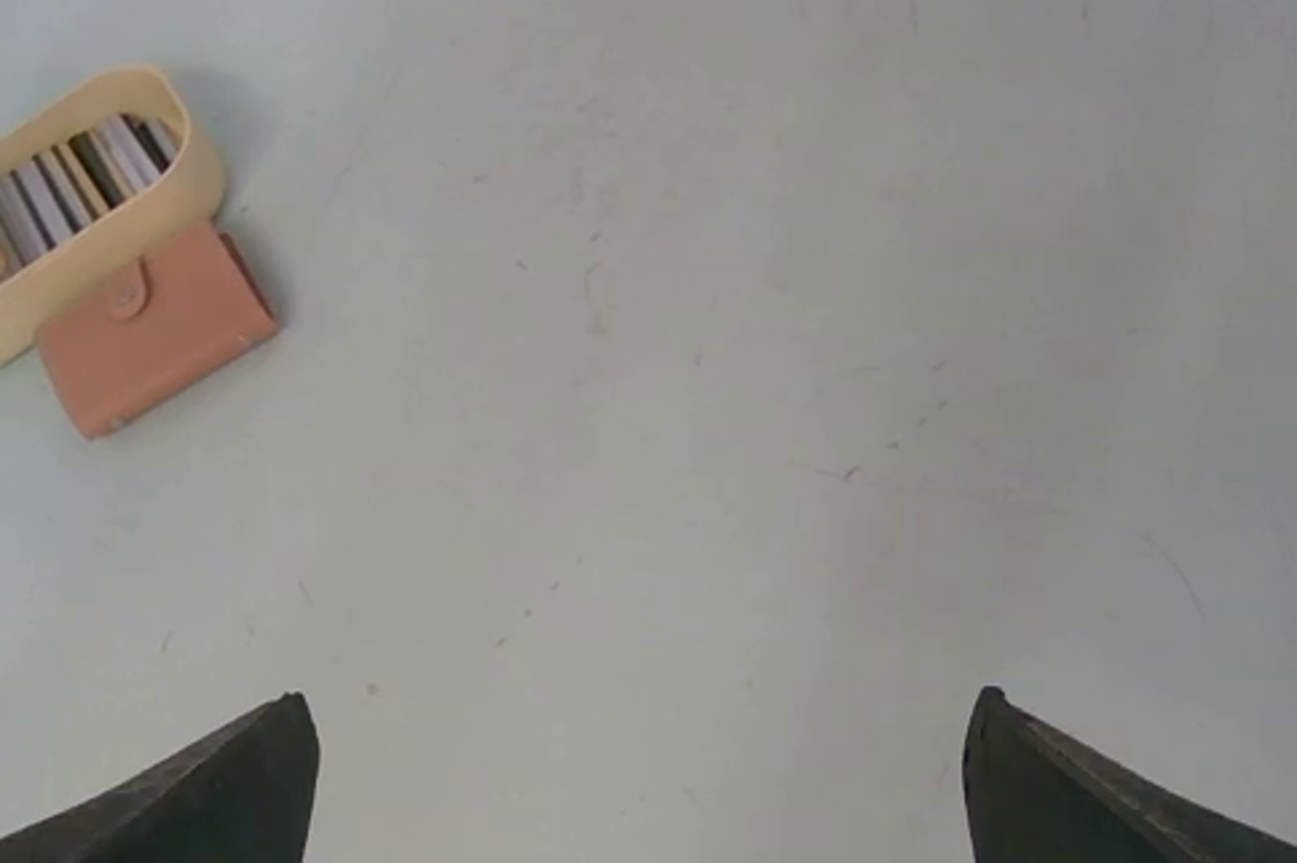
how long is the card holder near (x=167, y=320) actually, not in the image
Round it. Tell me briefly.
Roughly 11 centimeters.

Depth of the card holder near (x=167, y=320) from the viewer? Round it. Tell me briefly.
I'd estimate 55 centimeters.

